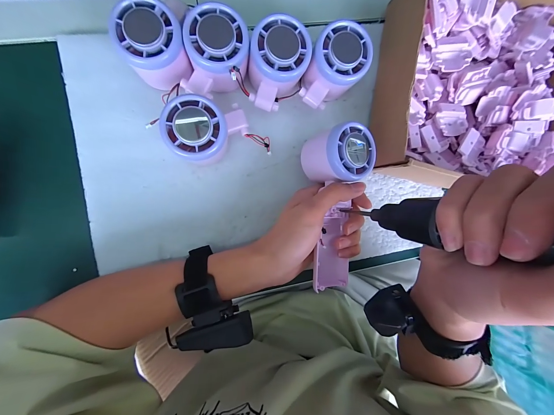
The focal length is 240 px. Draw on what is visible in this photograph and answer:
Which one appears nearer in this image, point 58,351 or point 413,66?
point 58,351

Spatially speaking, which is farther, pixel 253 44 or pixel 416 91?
pixel 416 91

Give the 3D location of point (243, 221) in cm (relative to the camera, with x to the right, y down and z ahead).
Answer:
(-3.7, 1.6, 27.1)

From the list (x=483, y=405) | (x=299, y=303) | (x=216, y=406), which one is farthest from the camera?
(x=299, y=303)

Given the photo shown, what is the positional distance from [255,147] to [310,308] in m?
0.280

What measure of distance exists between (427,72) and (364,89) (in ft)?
0.209

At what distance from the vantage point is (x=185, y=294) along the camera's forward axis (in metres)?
0.211

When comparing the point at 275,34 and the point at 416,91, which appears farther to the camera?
the point at 416,91

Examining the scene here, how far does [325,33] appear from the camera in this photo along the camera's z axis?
0.221 meters

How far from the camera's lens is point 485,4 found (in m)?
0.236

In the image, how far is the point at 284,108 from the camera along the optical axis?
0.269 meters

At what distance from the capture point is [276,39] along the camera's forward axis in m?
0.213

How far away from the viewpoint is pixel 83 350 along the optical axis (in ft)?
0.630

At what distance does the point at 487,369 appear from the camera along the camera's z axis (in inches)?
9.85

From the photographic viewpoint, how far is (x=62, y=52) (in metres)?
0.234

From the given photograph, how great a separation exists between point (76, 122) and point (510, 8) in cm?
44.8

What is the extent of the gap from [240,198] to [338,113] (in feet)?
0.491

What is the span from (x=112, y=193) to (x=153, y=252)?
0.239ft

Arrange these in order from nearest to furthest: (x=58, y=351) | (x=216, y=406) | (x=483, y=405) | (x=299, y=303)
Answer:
(x=58, y=351)
(x=216, y=406)
(x=483, y=405)
(x=299, y=303)

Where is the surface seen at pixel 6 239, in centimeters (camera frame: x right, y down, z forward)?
(-28.9, 3.4, 25.9)

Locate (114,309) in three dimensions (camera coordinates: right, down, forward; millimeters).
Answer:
(-144, 91, 215)

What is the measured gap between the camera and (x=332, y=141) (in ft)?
0.712

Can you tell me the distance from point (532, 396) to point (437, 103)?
19.31 inches
